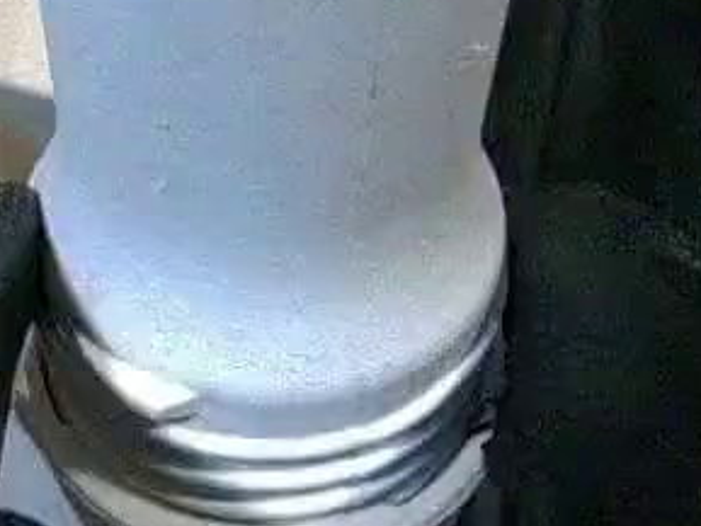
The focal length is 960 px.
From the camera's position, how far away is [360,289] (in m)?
0.084

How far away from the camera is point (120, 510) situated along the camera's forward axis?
0.094 metres

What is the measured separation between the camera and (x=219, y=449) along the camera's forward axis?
0.088m

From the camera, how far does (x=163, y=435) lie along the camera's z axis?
0.088 meters

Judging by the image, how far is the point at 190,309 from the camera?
0.082 meters

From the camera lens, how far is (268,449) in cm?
8.9
